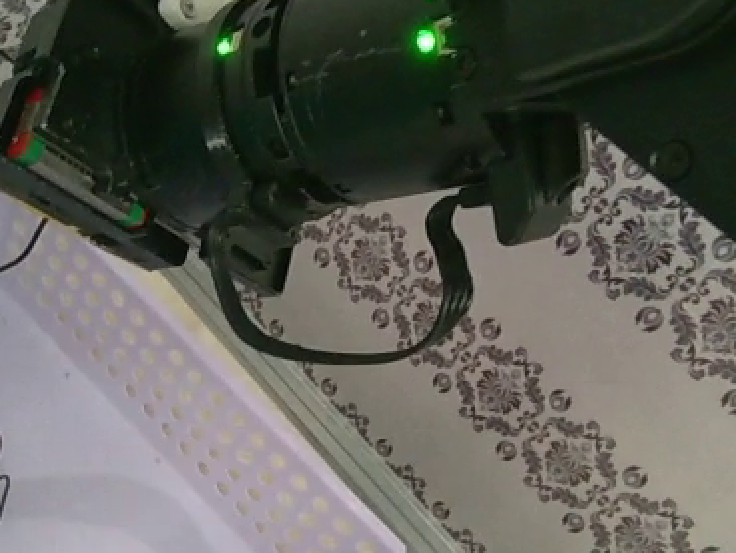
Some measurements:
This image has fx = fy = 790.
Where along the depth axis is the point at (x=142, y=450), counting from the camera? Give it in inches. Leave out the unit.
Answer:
16.5
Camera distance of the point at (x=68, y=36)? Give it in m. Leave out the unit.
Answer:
0.204
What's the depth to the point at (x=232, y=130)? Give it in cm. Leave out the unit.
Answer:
19.2
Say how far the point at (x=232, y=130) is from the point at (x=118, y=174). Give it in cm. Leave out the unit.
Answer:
4.1
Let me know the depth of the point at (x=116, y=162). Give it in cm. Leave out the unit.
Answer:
21.2
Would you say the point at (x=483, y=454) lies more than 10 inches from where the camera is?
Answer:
Yes
